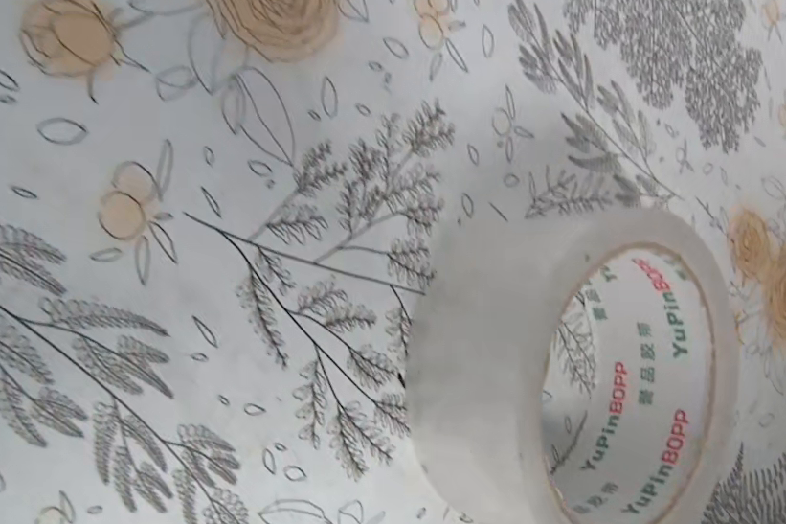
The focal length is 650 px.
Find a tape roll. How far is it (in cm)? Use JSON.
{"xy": [572, 444], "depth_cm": 23.4}
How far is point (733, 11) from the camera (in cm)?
27.4
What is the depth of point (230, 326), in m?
0.17
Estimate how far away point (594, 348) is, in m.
0.24
